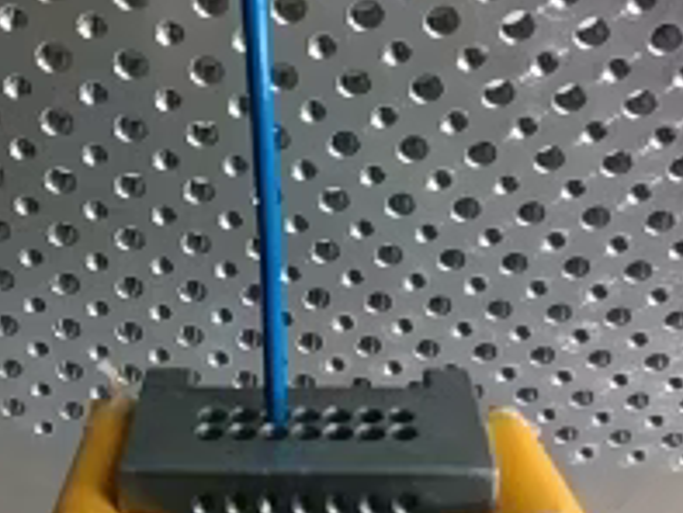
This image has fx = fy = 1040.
Distance of pixel (x=50, y=36) from camera < 10 centimetres? Answer in JSON.
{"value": false}

Based on this photo, what's the distance between pixel (x=476, y=64) and pixel (x=400, y=154), in centimeters? Roughly is fine. Answer in JSON.
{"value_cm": 3}

I want to know how far pixel (x=476, y=64) is from the camera. In centimeters, please. Roughly is fine. Answer in JSON.
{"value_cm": 29}

How far from the camera would you say pixel (x=19, y=74) is, in centimeters? Roughly is fine. Answer in JSON.
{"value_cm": 28}

how far away is pixel (x=400, y=154) from the camera in this shot
In centimeters, please. Roughly is fine. Answer in JSON.
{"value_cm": 31}

How far away from the viewer does pixel (x=327, y=129) sit, in centimeters? Roughly is fine. Answer in JSON.
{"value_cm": 30}

Pixel (x=206, y=258) — depth, in centimeters? Roughly is fine. Answer in JSON.
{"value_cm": 32}

